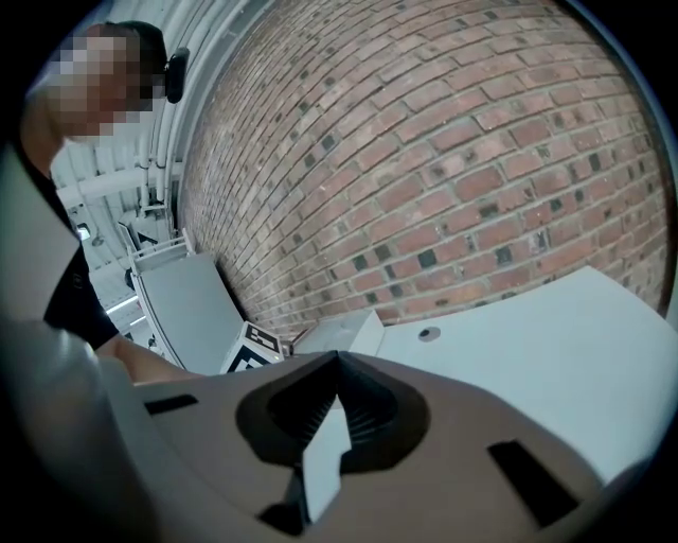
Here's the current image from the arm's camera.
Query: Is point 394,276 less than 300 millimetres out from the lens? (yes/no)
Result: No
Query: Find which of point 356,281 and point 391,354 lies farther from the camera.
Result: Point 356,281
Query: So how far away from us is point 418,312 in this picture (millimetres)? Roughly is fine. Write numbers in words.
Result: Four hundred twenty-seven millimetres
